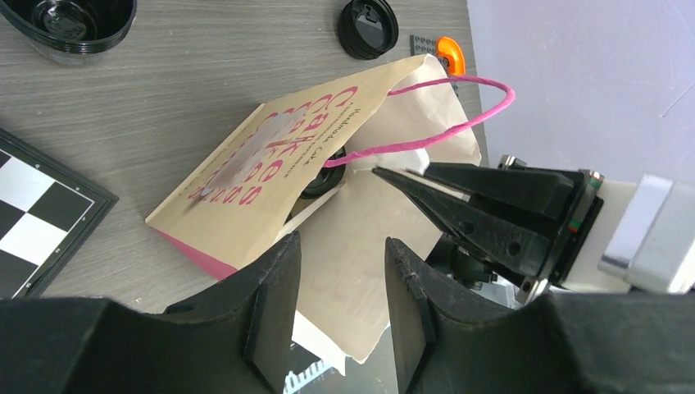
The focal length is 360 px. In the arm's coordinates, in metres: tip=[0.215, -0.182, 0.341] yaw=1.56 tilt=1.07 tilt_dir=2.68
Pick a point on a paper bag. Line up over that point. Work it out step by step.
Paper bag: at (223, 225)
Spot straight below the gripper: (263, 233)
Gap right in the picture ≈ -0.004 m
Gap up in the picture ≈ 0.003 m
Picture right, in the arm's axes = (cos(yaw), sin(yaw)) = (cos(1.56), sin(1.56)) = (0.011, 1.000)
Picture up, in the arm's axes = (-sin(yaw), cos(yaw)) = (-1.000, 0.011)
Move = gap right · picture right + gap up · picture up = -0.004 · (0.011, 1.000) + 0.003 · (-1.000, 0.011) = (-0.003, -0.004) m
Goal = tip + move = (0.215, -0.182) + (-0.003, -0.004) = (0.212, -0.186) m
Distance to move = √((-0.003)² + (-0.004)²) = 0.005 m
Lined up already (within 0.02 m)? 0.005 < 0.02, so yes
